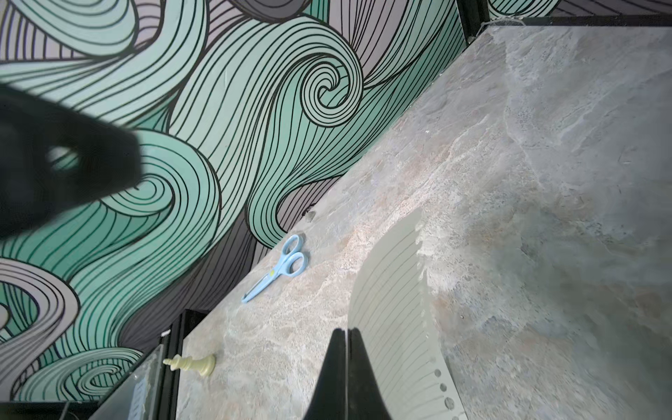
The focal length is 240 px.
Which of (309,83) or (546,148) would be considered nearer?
(546,148)

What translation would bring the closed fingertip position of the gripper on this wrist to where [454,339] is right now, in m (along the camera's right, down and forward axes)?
(0.094, 0.052, 0.102)

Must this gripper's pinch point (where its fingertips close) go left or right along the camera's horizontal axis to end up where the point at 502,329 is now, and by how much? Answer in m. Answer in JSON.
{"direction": "right", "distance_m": 0.125}

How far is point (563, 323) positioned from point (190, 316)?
0.554 m

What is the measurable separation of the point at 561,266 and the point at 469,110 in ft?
0.685

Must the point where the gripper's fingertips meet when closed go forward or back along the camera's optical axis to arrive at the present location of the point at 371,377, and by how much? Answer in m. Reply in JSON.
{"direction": "back", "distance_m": 0.028}

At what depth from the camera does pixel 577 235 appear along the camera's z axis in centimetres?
18.8

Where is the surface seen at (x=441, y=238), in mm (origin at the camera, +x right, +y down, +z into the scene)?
(105, 30, 246)

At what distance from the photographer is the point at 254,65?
32.1 cm

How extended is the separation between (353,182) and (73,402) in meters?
0.684

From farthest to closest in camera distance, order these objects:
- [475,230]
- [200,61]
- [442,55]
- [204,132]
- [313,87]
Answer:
[442,55] → [313,87] → [204,132] → [200,61] → [475,230]

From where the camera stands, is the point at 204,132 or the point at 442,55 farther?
the point at 442,55

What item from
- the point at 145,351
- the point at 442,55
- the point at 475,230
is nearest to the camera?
the point at 475,230

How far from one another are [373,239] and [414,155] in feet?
0.407

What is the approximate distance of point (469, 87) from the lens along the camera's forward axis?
335mm

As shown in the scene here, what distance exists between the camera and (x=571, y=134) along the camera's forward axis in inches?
9.00

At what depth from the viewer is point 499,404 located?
0.165 metres

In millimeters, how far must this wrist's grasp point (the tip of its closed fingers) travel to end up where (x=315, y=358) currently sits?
192

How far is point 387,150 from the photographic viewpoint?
1.195ft

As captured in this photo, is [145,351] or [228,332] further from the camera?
[145,351]

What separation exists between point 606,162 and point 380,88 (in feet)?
0.999

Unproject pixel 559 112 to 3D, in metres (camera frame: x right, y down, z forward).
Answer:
(0.228, -0.093, 0.246)

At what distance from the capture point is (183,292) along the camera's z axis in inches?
17.51

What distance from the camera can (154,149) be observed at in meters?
0.317

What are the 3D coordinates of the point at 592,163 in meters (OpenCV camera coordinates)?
(0.221, -0.036, 0.207)

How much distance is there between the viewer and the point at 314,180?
0.440 m

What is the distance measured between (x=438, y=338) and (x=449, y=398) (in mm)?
39
